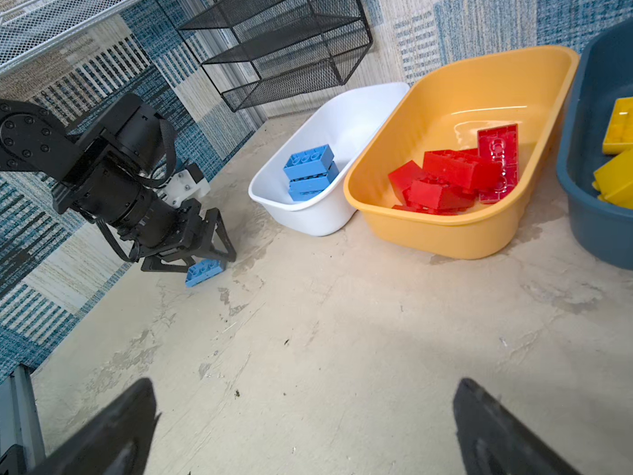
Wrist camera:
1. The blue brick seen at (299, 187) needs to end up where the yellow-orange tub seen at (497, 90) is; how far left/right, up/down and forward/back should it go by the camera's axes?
right 0.239 m, then up 0.103 m, then back 0.063 m
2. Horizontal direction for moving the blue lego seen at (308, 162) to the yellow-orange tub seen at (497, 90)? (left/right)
right
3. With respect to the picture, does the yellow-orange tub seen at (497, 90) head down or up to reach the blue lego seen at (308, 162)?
down
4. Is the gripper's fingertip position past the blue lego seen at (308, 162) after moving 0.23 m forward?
no
